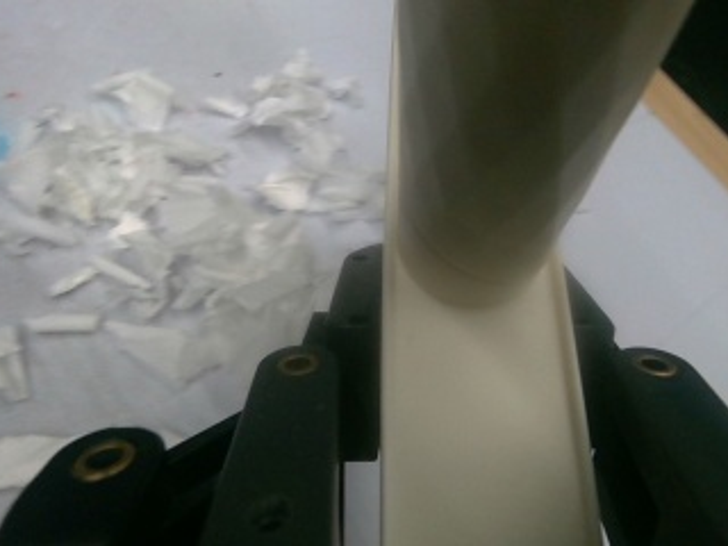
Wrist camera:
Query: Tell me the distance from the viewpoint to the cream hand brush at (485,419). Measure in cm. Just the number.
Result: 7.0
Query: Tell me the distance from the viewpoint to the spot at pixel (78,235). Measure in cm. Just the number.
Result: 19.2
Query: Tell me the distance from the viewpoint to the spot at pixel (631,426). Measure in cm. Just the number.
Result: 6.2
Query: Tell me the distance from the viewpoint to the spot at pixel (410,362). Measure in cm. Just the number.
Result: 7.6
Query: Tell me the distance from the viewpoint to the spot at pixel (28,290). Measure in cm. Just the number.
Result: 18.0
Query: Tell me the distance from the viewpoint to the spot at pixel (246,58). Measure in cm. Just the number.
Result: 26.2
